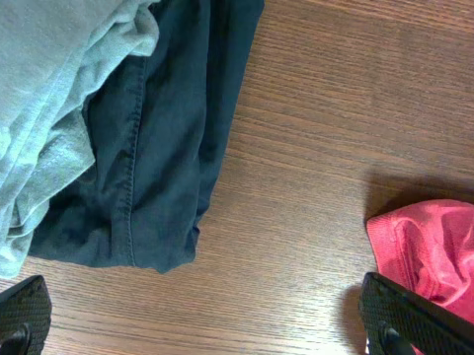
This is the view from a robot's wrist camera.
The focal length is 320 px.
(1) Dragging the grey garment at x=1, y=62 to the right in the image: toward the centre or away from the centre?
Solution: Toward the centre.
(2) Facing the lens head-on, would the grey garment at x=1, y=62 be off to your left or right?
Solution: Right.
